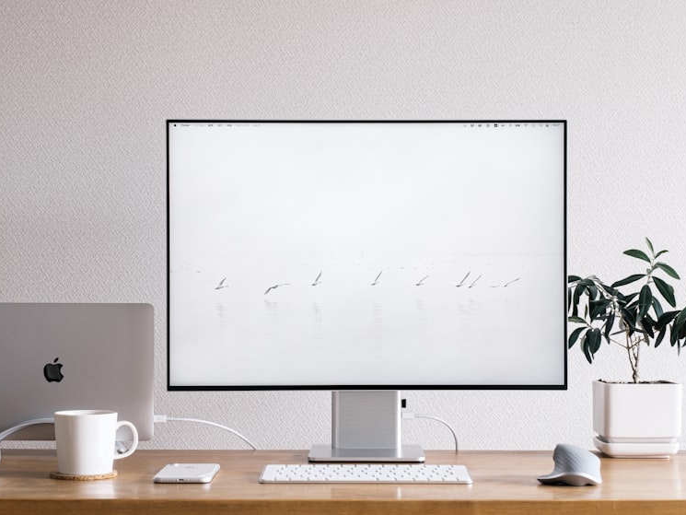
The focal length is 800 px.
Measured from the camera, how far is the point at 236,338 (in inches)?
58.4

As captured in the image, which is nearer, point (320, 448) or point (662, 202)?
point (320, 448)

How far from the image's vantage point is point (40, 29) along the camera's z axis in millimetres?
2032

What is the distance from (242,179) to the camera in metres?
1.49

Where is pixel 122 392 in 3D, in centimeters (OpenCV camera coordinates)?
(-41, 25, 149)

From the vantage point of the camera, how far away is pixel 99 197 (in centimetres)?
202

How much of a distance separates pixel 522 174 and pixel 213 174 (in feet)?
1.88

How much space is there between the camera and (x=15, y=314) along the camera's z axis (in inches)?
58.7

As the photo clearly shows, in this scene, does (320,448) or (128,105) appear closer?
(320,448)

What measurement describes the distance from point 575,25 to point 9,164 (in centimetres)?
146

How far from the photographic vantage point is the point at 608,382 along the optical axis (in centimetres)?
152

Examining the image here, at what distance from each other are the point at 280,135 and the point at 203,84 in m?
0.61

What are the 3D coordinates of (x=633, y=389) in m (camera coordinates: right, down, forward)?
(0.55, 0.25, 1.50)

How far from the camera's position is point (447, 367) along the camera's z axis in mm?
1489

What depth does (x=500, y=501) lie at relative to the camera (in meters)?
1.11

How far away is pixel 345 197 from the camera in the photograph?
4.89 feet

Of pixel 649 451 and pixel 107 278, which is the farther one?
pixel 107 278

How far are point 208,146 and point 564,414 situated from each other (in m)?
1.13

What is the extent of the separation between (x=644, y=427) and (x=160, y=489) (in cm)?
88

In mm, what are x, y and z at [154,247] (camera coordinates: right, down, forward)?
(-471, -25, 2015)

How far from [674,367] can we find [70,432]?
4.80 ft
